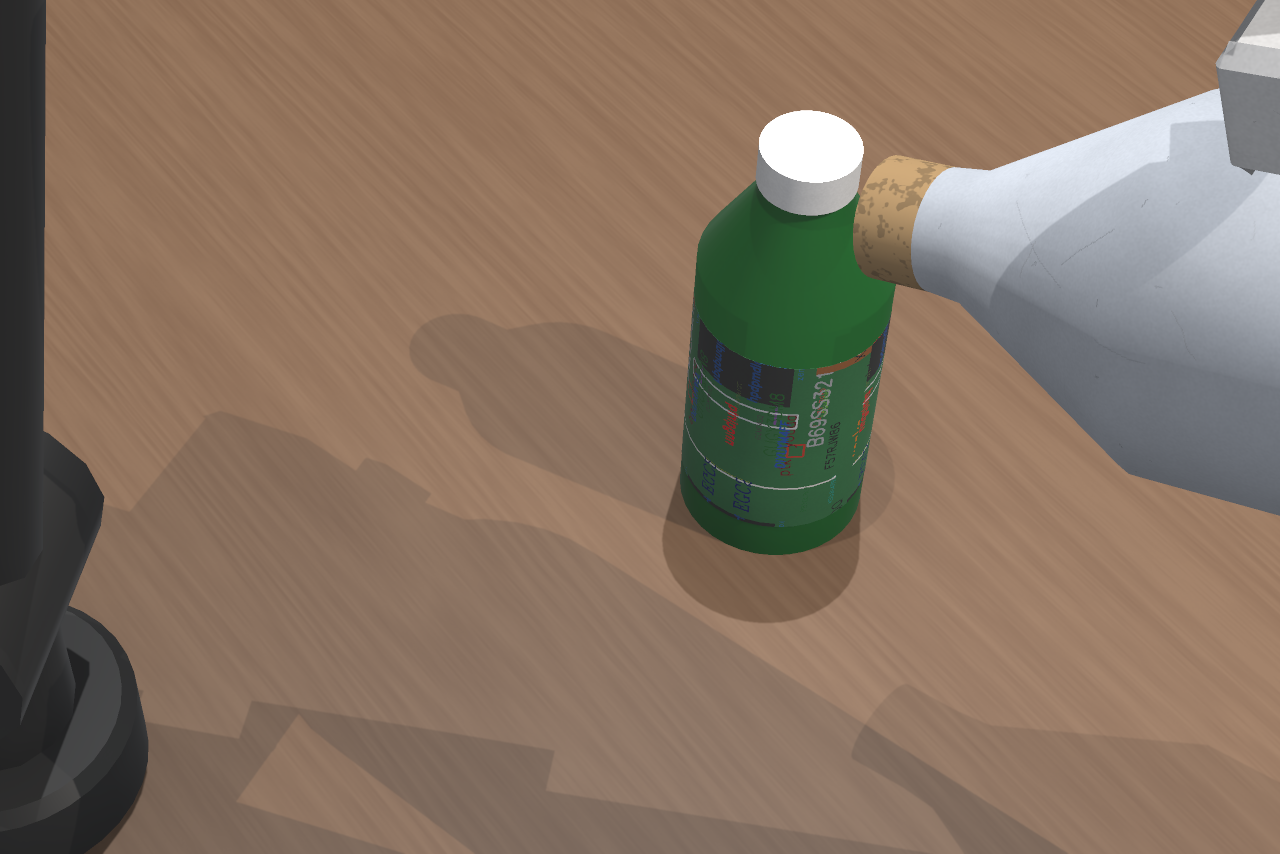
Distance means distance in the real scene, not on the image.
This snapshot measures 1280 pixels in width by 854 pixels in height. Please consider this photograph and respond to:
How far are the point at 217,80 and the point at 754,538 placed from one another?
0.981ft

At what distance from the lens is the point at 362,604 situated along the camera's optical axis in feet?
2.498

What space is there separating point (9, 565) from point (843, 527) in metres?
0.287

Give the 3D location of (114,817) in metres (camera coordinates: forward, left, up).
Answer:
(0.698, 0.154, -0.114)

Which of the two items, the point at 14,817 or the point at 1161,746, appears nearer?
the point at 14,817

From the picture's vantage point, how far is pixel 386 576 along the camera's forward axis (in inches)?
30.27

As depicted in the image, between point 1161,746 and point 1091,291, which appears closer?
point 1091,291

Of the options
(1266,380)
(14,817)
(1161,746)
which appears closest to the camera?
(1266,380)

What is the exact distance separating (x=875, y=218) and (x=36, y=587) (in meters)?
0.242

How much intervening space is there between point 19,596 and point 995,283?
0.268 m

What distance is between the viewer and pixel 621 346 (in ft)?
2.746

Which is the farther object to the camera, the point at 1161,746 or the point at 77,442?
the point at 77,442

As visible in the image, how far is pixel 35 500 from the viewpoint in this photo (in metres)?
0.608

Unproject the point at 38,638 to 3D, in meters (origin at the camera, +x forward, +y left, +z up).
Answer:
(0.628, 0.158, -0.056)

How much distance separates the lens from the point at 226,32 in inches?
36.89

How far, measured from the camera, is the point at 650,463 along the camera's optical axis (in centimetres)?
80.3

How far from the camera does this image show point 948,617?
0.766 meters

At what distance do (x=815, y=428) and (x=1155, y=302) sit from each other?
25.3 cm

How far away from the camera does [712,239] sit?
2.335ft

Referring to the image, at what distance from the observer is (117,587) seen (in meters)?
0.762

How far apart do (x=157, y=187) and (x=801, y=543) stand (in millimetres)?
282

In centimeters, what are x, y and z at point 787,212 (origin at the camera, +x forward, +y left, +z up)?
(68.7, -4.2, 6.2)

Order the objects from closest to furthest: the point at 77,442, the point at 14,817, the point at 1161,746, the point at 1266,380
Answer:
the point at 1266,380
the point at 14,817
the point at 1161,746
the point at 77,442
